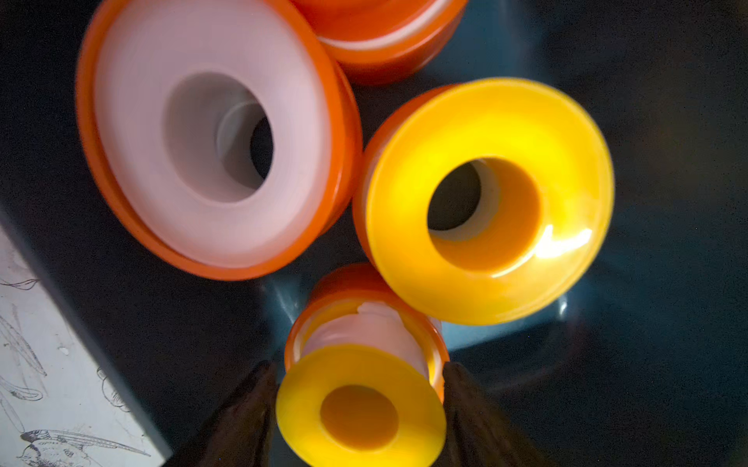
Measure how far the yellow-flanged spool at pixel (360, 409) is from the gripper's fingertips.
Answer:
approx 9 millimeters
